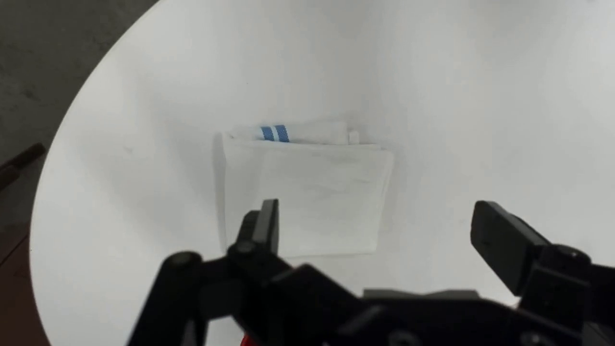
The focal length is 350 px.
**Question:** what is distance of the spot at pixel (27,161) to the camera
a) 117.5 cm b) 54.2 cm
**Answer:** a

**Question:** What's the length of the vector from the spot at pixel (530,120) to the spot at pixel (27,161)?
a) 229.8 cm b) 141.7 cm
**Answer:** b

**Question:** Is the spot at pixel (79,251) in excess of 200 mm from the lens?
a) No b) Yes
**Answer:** b

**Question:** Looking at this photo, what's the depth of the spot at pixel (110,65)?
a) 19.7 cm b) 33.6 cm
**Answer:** b

